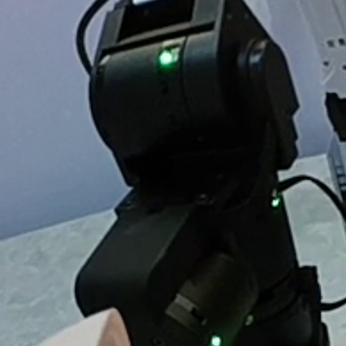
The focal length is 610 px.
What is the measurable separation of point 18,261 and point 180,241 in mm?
622

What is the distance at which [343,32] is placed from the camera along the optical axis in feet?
1.617

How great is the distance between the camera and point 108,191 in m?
0.916

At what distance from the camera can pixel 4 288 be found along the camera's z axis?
0.755m

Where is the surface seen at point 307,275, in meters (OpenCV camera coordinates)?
(0.074, 0.055, 0.323)

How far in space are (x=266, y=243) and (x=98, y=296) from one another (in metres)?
0.093

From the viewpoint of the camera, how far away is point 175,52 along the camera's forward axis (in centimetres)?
24.7

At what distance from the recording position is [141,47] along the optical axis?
262 millimetres

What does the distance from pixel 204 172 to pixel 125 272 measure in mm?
66

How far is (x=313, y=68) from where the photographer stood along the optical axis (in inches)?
31.25

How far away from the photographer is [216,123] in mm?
243

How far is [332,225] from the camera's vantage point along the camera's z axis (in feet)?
2.019

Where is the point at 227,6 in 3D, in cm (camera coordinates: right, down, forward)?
(2.2, -7.0, 24.9)

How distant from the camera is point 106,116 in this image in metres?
0.267

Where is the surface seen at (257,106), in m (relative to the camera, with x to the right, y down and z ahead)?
(0.034, -0.027, 0.243)

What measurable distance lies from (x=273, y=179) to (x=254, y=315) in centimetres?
7.4

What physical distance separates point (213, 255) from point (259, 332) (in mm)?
77
